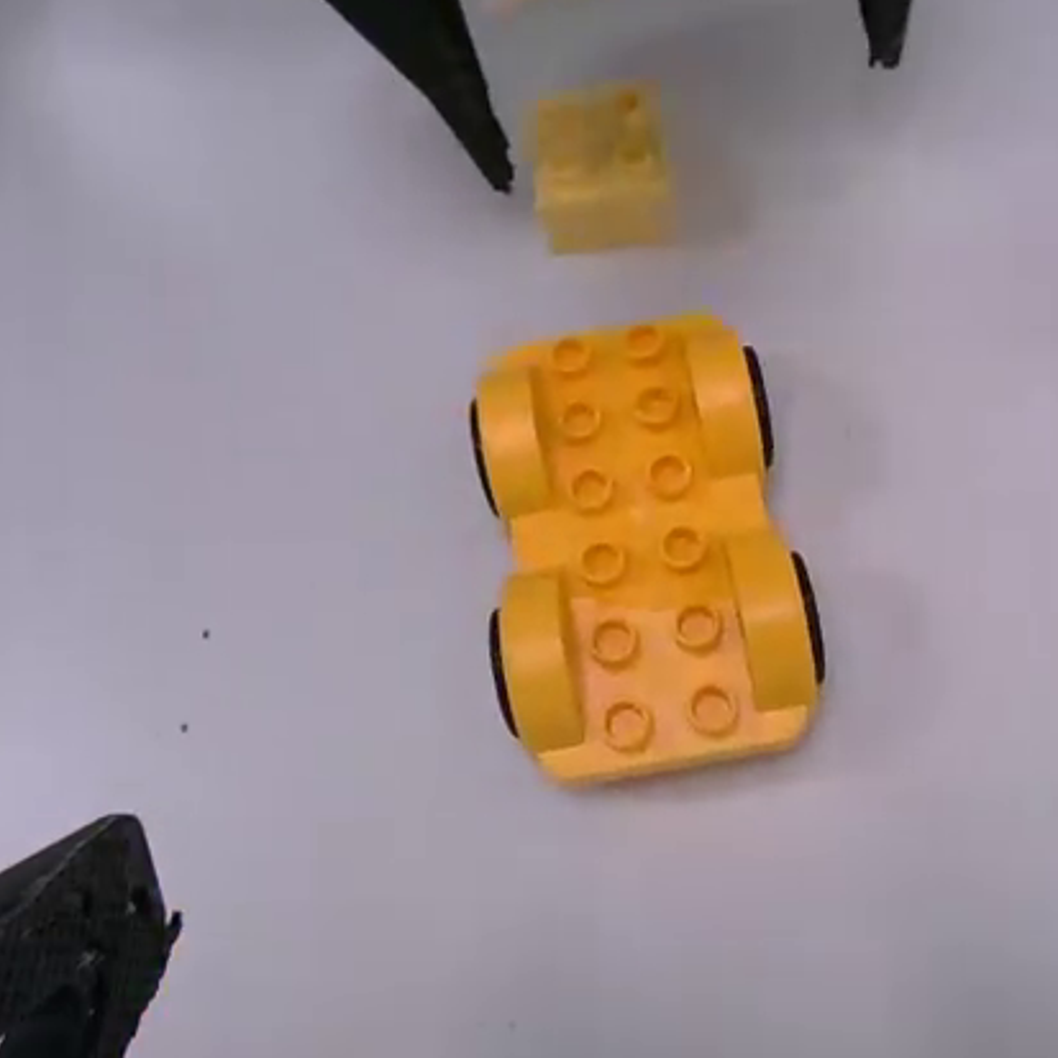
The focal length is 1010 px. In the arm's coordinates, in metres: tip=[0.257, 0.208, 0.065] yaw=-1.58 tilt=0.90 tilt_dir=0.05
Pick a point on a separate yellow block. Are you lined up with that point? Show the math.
Separate yellow block: pixel (603, 183)
Spot straight below the gripper: (699, 925)
Offset right in the picture ≈ -0.016 m
Offset up in the picture ≈ 0.161 m
Picture right, in the arm's axes = (cos(yaw), sin(yaw)) = (cos(-1.58), sin(-1.58)) = (-0.009, -1.000)
Picture up, in the arm's axes = (-sin(yaw), cos(yaw)) = (1.000, -0.009)
Move = offset right × picture right + offset up × picture up = -0.016 × (-0.009, -1.000) + 0.161 × (1.000, -0.009) = (0.161, 0.015) m
Target = tip + move = (0.257, 0.208) + (0.161, 0.015) = (0.418, 0.223) m
Distance to move = √(0.161² + 0.015²) = 0.162 m
Lined up (within 0.02 m)? 0.162 ≥ 0.02, so no
